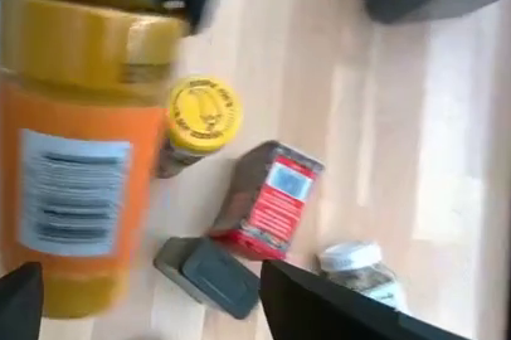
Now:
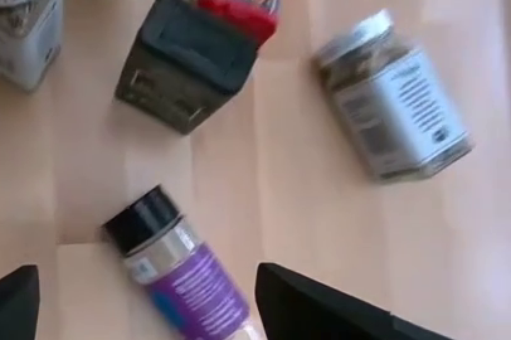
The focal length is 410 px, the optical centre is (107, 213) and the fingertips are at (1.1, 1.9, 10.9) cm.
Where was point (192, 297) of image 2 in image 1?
out of view
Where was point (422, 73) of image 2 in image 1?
[396, 300]
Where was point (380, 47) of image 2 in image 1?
[368, 271]
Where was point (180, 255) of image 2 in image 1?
out of view
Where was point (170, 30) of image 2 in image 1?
[203, 266]
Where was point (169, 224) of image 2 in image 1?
out of view
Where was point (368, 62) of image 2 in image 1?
[357, 281]
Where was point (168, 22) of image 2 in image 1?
[203, 260]
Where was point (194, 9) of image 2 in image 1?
[224, 251]
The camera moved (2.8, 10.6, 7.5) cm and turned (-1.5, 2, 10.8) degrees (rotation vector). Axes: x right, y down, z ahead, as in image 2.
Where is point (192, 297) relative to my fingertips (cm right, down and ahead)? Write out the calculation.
Same point in image 1: out of view, so can't triangulate
Depth ≈ 22.7 cm
Right of the camera = (x - centre x) × depth / focal length = (192 - 107) × 22.7 / 410 = 4.7 cm
Down from the camera = (y - centre y) × depth / focal length = (297 - 213) × 22.7 / 410 = 4.7 cm
From the fingertips = (right, down, depth) - fingertips = (4.7, 4.7, 22.7) - (1.1, 1.9, 10.9) = (3.6, 2.8, 11.8) cm
Between the fingers? no
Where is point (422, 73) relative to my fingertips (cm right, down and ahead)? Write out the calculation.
Same point in image 1: (396, 300)
Lens distortion: small
Corrected for the turn = (396, 300) rotated by (1.5, -2, -10.8) degrees = (384, 234)
Disparity in y = 234 - 73 = 161 px
Pixels from centre = 234 - 213 = 21 px
Depth = (focal length × move down - pixels from centre × move ahead) / disparity = (410 × 10.6 - 21 × 7.5) / 161 = (4346 - 157.5) / 161 = 4188.5 / 161 = 26.0 cm
Right of the camera ≈ 20.2 cm
Down from the camera ≈ -9.0 cm
From the fingertips = (right, down, depth) - fingertips = (20.2, -9.0, 26.0) - (1.1, 1.9, 10.9) = (19.1, -10.9, 15.1) cm
Between the fingers? no
